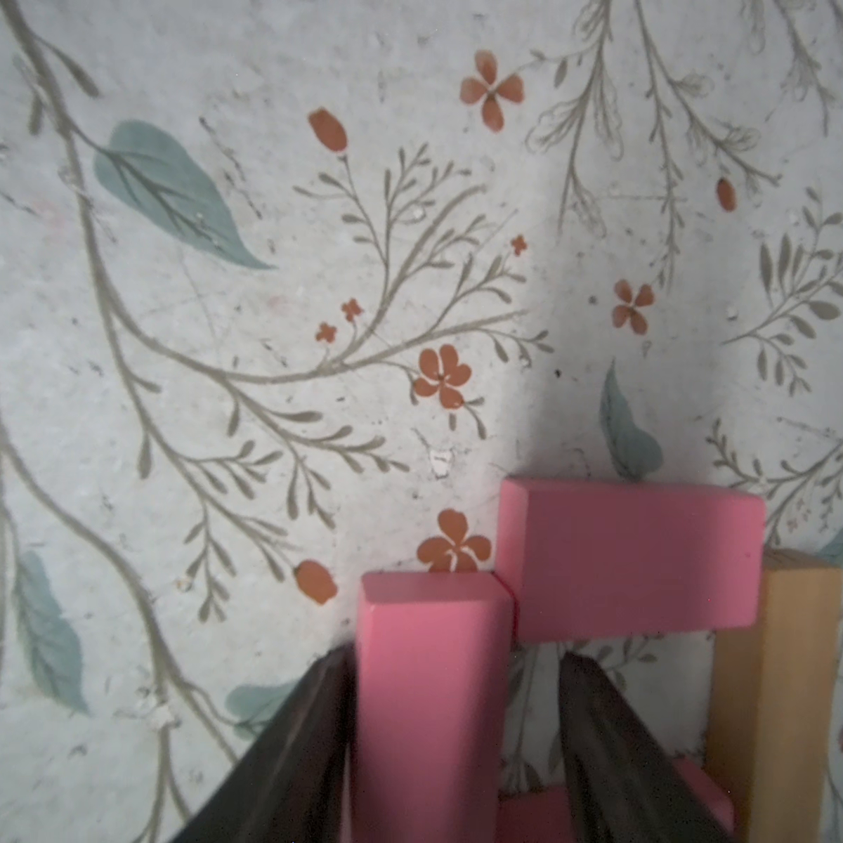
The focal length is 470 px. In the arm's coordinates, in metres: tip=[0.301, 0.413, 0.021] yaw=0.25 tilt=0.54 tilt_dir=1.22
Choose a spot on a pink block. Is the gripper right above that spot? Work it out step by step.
Pink block: at (430, 693)
Spot straight below the gripper: (463, 683)
Offset right in the picture ~ -0.009 m
Offset up in the picture ~ 0.004 m
Picture right, in the arm's axes = (cos(yaw), sin(yaw)) = (cos(0.25), sin(0.25)) = (0.969, 0.247)
Picture up, in the arm's axes = (-sin(yaw), cos(yaw)) = (-0.247, 0.969)
Move = offset right * picture right + offset up * picture up = -0.009 * (0.969, 0.247) + 0.004 * (-0.247, 0.969) = (-0.010, 0.002) m
New position = tip + move = (0.301, 0.413) + (-0.010, 0.002) = (0.291, 0.415) m
Distance to move = sqrt((-0.010)**2 + 0.002**2) = 0.010 m
Lined up (within 0.02 m)? 0.010 < 0.02, so yes
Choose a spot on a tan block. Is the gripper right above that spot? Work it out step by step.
Tan block: at (778, 693)
Spot straight below the gripper: (463, 683)
Offset right in the picture ~ 0.078 m
Offset up in the picture ~ -0.013 m
Picture right, in the arm's axes = (cos(yaw), sin(yaw)) = (cos(0.25), sin(0.25)) = (0.969, 0.247)
Picture up, in the arm's axes = (-sin(yaw), cos(yaw)) = (-0.247, 0.969)
Move = offset right * picture right + offset up * picture up = 0.078 * (0.969, 0.247) + (-0.013) * (-0.247, 0.969) = (0.079, 0.007) m
New position = tip + move = (0.301, 0.413) + (0.079, 0.007) = (0.380, 0.420) m
Distance to move = sqrt(0.079**2 + 0.007**2) = 0.079 m
Lined up (within 0.02 m)? 0.079 >= 0.02, so no
